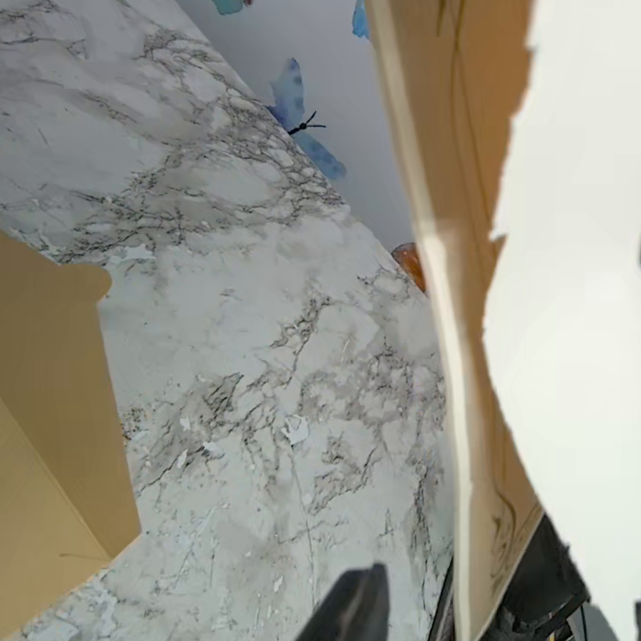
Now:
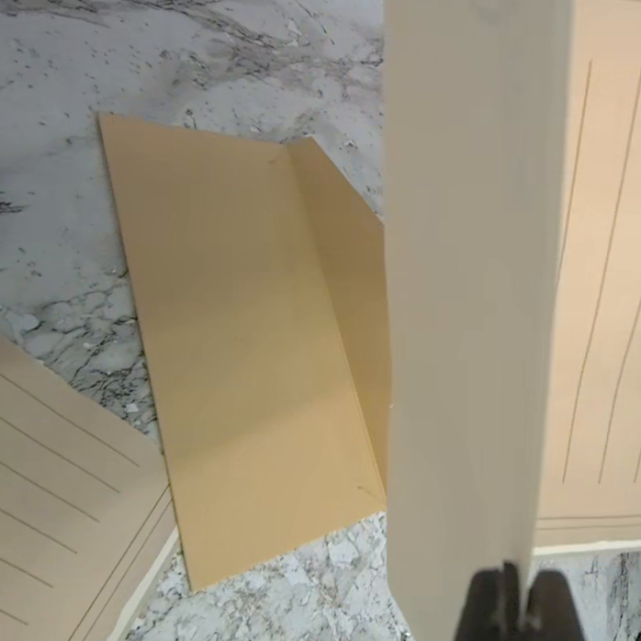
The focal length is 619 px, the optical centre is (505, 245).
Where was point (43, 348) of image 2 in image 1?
out of view
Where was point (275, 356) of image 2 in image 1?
out of view
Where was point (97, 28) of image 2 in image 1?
out of view
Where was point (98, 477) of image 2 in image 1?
out of view
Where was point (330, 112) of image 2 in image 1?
out of view
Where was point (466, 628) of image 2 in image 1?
on the gripper
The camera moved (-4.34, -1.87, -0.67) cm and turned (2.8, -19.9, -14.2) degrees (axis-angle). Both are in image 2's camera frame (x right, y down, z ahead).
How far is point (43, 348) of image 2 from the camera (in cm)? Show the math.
Same point in image 1: out of view, so can't triangulate
Depth ≈ 25.5 cm
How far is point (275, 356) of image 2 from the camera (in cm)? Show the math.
Same point in image 1: out of view, so can't triangulate
Depth ≈ 33.5 cm
